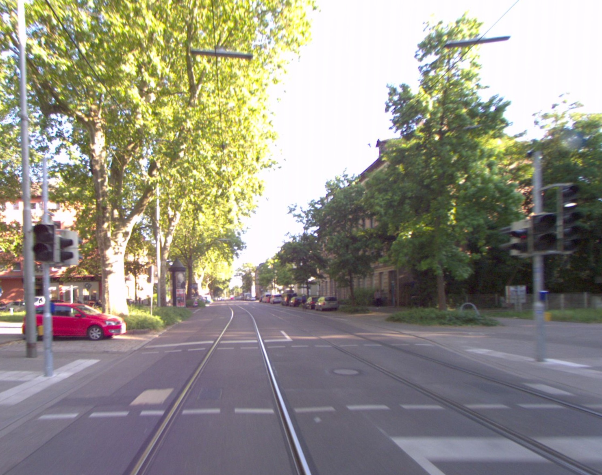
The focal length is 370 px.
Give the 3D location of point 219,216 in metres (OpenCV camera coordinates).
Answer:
(-6.63, -1.71, 29.19)

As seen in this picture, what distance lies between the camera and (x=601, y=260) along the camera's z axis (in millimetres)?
34843

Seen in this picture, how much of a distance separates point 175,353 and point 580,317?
17575mm

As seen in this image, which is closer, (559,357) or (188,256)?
(559,357)

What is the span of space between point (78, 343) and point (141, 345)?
8.95 ft

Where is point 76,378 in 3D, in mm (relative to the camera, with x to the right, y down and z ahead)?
(-4902, 3013, 6888)

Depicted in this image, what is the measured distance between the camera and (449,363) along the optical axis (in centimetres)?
890

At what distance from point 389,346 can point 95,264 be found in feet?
124

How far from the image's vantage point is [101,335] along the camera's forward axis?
39.8ft

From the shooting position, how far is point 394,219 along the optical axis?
21723 mm

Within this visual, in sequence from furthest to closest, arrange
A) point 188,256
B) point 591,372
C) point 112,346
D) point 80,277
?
point 188,256 → point 80,277 → point 112,346 → point 591,372

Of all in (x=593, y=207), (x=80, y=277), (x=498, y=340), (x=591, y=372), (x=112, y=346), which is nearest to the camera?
(x=591, y=372)

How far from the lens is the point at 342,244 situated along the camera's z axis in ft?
111

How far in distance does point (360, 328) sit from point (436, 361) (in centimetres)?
828

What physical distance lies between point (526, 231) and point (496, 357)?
2.99 metres

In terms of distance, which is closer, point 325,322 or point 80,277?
point 325,322

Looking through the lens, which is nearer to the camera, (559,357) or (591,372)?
(591,372)

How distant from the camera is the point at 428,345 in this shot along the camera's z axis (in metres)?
12.0

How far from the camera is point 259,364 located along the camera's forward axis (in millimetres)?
8164

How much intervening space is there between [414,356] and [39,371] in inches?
358

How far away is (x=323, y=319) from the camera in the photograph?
22549 millimetres

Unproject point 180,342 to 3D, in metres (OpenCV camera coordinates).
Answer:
(-4.49, 3.83, 12.75)

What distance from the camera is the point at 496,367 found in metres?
8.61
